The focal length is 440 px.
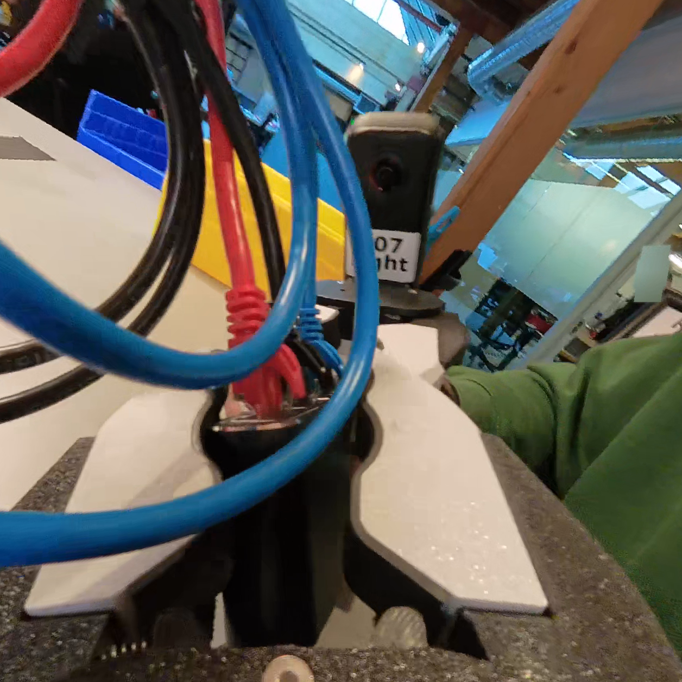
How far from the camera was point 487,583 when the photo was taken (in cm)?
6.4

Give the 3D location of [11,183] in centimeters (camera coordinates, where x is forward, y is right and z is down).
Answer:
(38.1, -30.0, -14.1)

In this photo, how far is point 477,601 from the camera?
0.200 ft

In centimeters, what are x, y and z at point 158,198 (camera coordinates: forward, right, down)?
(59.5, -25.2, -19.0)

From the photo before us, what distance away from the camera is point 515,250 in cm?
420.8

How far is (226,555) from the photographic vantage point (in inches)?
2.84

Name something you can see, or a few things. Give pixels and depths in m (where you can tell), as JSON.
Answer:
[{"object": "blue plug", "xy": [320, 340], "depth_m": 0.118}, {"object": "black switch", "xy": [277, 498]}, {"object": "green sleeve", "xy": [672, 486], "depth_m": 0.279}, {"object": "blue bin", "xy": [119, 137]}, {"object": "yellow bin", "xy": [325, 227]}]

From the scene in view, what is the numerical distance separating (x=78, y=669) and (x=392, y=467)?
0.191 feet

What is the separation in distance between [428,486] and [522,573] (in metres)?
0.020

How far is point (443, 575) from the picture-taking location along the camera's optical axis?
0.064 metres

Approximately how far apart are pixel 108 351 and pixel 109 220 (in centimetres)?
45.8

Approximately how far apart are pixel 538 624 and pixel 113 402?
227 mm

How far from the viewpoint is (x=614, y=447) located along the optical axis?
31.7 cm

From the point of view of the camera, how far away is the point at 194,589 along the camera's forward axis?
0.212ft

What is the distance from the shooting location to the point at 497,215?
1741 millimetres
